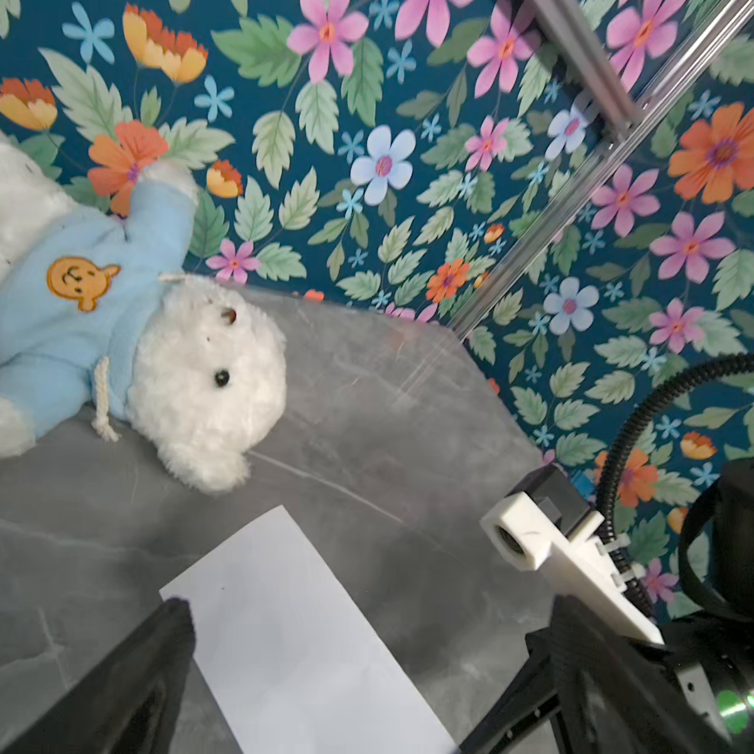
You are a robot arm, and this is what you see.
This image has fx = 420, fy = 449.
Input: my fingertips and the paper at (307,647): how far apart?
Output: 13.1 centimetres.
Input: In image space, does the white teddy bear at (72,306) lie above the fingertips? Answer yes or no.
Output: Yes.
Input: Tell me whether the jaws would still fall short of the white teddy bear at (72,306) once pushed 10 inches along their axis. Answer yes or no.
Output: No.
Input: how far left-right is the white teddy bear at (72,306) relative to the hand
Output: 18.4 centimetres to the left.
